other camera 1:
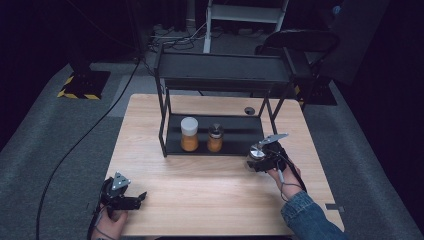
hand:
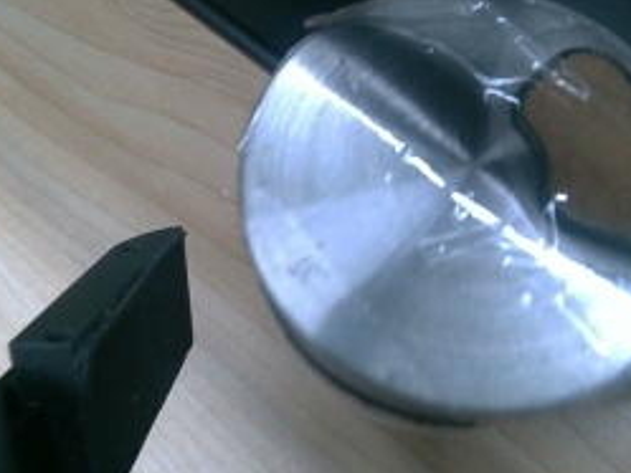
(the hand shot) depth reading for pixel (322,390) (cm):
16.9
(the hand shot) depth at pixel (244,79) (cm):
20.6
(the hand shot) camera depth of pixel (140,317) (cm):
8.1
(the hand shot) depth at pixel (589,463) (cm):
15.7
